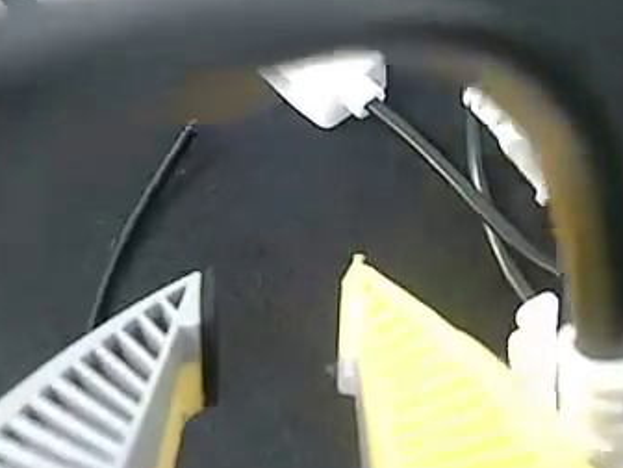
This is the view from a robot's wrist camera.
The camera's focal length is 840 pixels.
What distance is the held plug at (609, 398) from the camera at? 8.5cm
What distance is the spot at pixel (25, 221) from the camera at? 26.4cm
What distance is the spot at pixel (256, 205) from the camera at? 25.3cm
